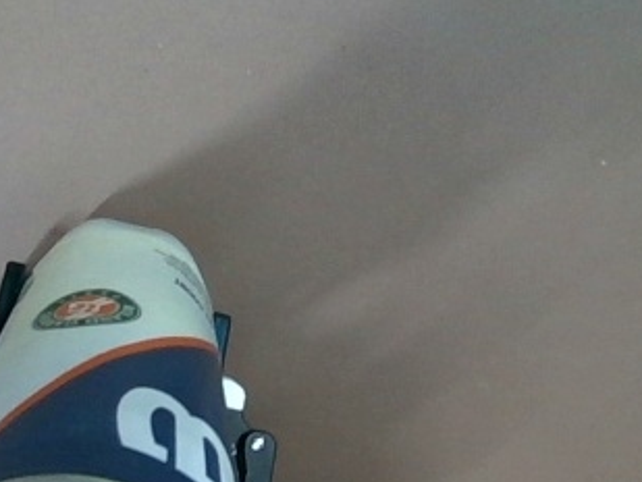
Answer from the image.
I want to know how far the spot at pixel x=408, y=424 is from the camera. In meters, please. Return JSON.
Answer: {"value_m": 0.369}
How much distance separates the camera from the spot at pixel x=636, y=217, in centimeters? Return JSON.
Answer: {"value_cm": 36.0}
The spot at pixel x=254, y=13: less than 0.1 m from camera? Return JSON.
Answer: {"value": false}
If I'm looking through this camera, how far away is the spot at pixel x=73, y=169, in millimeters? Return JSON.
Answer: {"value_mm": 317}
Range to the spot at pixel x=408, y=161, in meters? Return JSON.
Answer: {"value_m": 0.338}
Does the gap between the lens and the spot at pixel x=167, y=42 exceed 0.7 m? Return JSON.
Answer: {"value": false}
